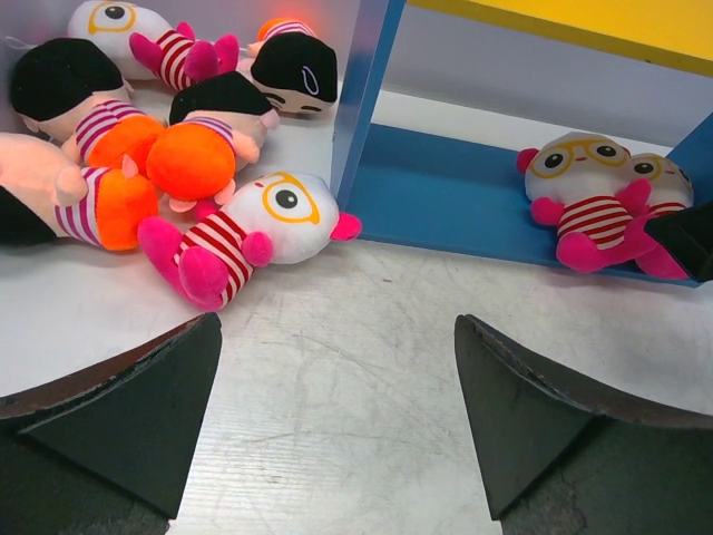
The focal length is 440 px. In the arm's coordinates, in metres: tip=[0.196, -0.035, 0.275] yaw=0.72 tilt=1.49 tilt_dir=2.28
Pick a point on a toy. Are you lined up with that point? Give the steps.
Toy: at (281, 217)
Spot straight below the gripper: (281, 467)
Gap right in the image ≈ -0.028 m
Gap up in the image ≈ 0.196 m
Image right, in the arm's axes = (cos(yaw), sin(yaw)) = (cos(0.72), sin(0.72)) = (0.752, 0.659)
Image up, in the arm's axes = (-sin(yaw), cos(yaw)) = (-0.659, 0.752)
Move = gap right · image right + gap up · image up = -0.028 · (0.752, 0.659) + 0.196 · (-0.659, 0.752) = (-0.150, 0.129) m
New position = tip + move = (0.196, -0.035) + (-0.150, 0.129) = (0.046, 0.094) m
Distance to move = √((-0.150)² + 0.129²) = 0.198 m
Lined up (within 0.02 m)? 0.198 ≥ 0.02, so no
